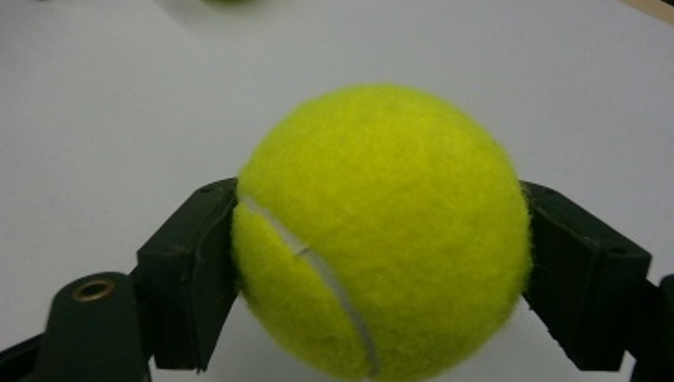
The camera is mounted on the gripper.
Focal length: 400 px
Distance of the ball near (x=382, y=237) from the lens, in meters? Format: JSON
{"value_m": 0.068}
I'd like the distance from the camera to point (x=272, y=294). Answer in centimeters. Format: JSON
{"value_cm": 7.6}
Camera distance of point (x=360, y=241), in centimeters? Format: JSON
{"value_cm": 6.8}
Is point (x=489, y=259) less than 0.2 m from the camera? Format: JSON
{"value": true}
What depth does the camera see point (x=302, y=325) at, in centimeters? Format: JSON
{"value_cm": 7.5}
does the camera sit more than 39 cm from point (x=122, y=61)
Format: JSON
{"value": false}
